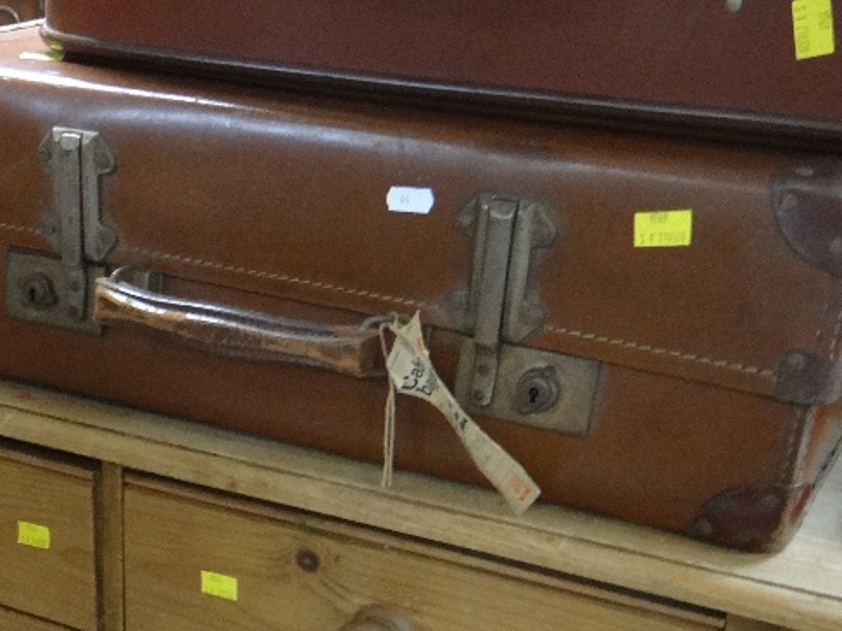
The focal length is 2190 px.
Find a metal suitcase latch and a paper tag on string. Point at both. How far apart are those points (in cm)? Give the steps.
Metal suitcase latch: at (515, 323), depth ≈ 127.2 cm
Paper tag on string: at (440, 397), depth ≈ 128.8 cm
Difference in the image plane ≈ 5.8 cm
Depth difference = 128.8 − 127.2 = 1.6 cm
Total distance = √(difference in the image plane² + depth difference²) = √(5.8² + 1.6²) = 6.0 cm
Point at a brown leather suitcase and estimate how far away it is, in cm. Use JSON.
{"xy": [370, 224], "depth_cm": 130.0}
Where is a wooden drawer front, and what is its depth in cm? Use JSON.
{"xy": [458, 630], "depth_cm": 134.8}
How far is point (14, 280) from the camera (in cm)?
145.6
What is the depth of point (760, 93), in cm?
120.8
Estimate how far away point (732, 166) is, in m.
1.197
